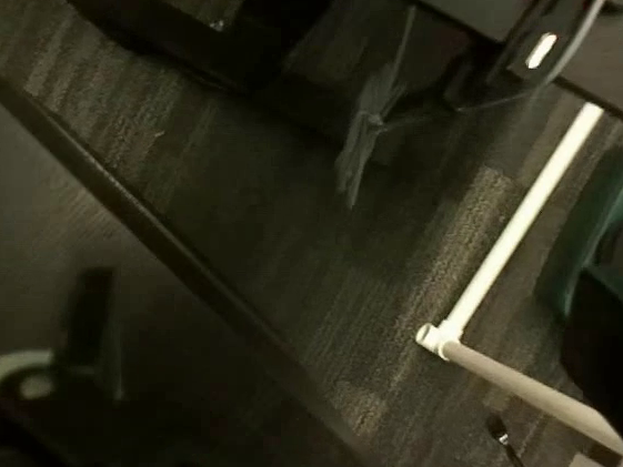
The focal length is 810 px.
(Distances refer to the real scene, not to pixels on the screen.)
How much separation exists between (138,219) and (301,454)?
17.2cm

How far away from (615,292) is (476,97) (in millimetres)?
428

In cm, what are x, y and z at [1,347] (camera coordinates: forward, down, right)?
(43.5, 6.4, -17.2)

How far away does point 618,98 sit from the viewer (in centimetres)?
54.3

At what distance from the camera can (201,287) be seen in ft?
1.52

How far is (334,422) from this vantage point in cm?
47.1

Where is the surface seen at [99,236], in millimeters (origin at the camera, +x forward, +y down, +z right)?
(443, 2, -118)

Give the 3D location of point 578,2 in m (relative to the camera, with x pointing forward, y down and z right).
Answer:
(0.509, -0.135, 0.154)

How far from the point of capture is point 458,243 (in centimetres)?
127.2

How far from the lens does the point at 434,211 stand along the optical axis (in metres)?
1.27

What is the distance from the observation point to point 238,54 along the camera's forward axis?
1.10 meters

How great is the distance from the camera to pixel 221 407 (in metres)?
0.45

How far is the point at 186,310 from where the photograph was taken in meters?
0.45

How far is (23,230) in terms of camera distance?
43.9 cm
